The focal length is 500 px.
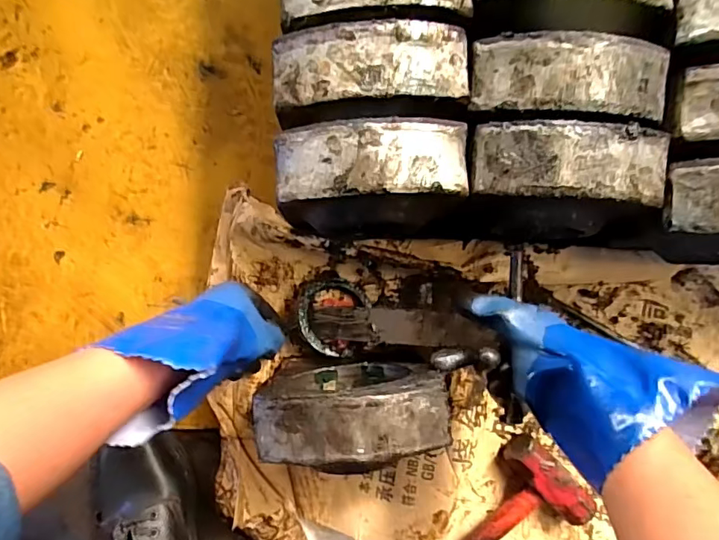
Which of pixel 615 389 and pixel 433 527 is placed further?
pixel 433 527

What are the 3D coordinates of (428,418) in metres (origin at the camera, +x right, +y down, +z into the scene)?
(0.057, 0.125, 0.412)

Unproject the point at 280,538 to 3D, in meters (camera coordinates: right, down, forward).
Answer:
(-0.093, 0.314, 0.560)

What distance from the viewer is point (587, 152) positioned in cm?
41.7

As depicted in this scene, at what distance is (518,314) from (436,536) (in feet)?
0.981

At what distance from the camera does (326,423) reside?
1.300ft

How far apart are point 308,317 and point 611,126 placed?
0.327 metres

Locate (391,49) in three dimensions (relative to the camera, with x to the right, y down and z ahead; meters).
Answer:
(0.024, -0.171, 0.415)

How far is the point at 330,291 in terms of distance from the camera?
1.904ft

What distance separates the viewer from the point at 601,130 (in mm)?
419

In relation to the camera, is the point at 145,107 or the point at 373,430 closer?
the point at 373,430

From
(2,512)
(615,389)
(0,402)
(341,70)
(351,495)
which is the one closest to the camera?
(2,512)

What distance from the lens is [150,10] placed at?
23.37 inches

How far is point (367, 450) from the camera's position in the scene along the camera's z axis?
0.396m

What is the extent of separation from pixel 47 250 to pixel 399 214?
0.435 metres

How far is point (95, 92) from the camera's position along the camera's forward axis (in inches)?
23.38

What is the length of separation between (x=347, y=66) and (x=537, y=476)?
460mm

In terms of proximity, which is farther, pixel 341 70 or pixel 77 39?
pixel 77 39

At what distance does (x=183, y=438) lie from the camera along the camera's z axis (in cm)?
58.1

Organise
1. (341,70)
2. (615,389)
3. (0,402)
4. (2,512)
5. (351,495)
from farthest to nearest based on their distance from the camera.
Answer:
(351,495), (341,70), (615,389), (0,402), (2,512)

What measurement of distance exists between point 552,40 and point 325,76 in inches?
7.09

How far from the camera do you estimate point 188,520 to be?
0.557 metres

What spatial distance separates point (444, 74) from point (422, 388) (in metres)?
0.256
